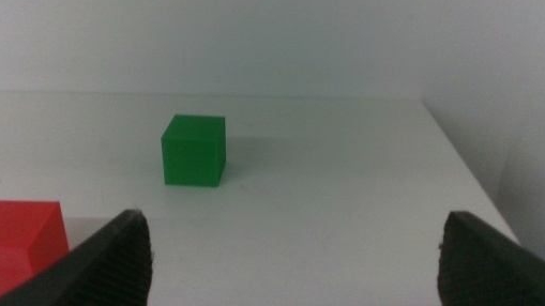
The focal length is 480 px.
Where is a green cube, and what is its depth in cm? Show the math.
Pixel: (193, 150)
Opposite edges: (193, 116), (193, 186)
Apparent size = 186 − 116 = 70 px
True size ≈ 7.1 cm
Distance = focal length × true size / apparent size = 480 × 7.1 / 70 = 48.7 cm
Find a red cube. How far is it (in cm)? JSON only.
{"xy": [8, 248], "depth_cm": 31.5}
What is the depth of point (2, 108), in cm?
59.0
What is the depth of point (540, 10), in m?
0.631
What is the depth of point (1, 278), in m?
0.325
